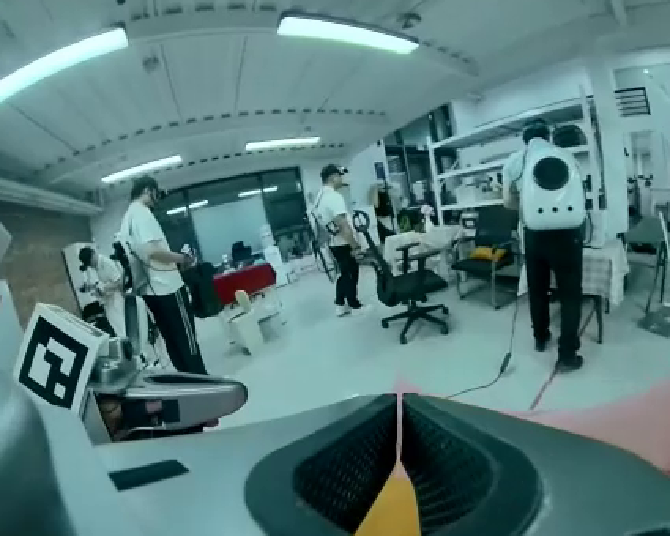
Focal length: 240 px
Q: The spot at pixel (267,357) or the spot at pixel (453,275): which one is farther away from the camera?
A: the spot at pixel (453,275)
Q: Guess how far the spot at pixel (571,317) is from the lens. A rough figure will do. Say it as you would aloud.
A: ninety centimetres
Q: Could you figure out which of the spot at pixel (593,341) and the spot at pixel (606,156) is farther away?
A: the spot at pixel (606,156)
